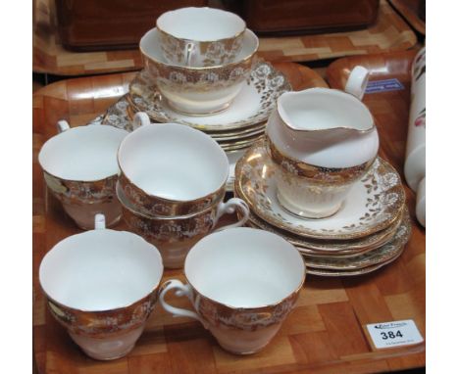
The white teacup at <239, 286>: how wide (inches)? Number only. 3.4
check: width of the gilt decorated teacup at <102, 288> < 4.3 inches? yes
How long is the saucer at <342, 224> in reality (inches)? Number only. 5.1
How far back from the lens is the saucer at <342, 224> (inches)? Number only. 31.8
